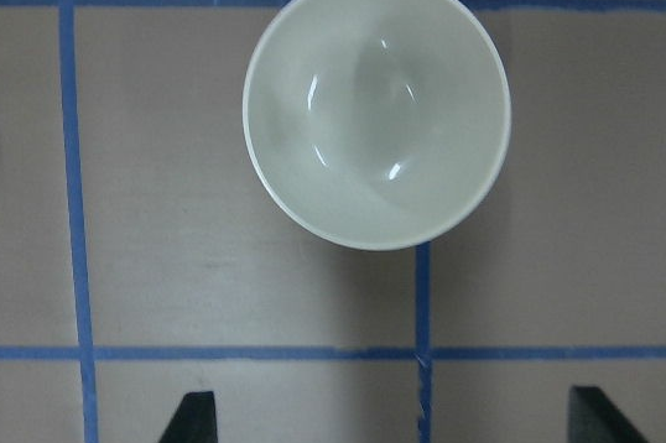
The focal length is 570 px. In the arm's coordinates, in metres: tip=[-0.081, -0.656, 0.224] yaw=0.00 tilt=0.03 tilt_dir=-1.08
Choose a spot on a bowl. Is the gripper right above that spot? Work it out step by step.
Bowl: at (378, 103)
Where the gripper would land: (360, 252)
Offset right in the image ≈ 0.014 m
Offset up in the image ≈ 0.089 m
Image right, in the arm's axes = (cos(yaw), sin(yaw)) = (cos(0.00), sin(0.00)) = (1.000, 0.000)
Image up, in the arm's axes = (-sin(yaw), cos(yaw)) = (0.000, 1.000)
Move = offset right * image right + offset up * image up = 0.014 * (1.000, 0.000) + 0.089 * (0.000, 1.000) = (0.014, 0.089) m
Target = tip + move = (-0.081, -0.656) + (0.014, 0.089) = (-0.067, -0.567) m
Distance to move = sqrt(0.014^2 + 0.089^2) = 0.090 m
Lined up (within 0.02 m)? 0.090 >= 0.02, so no
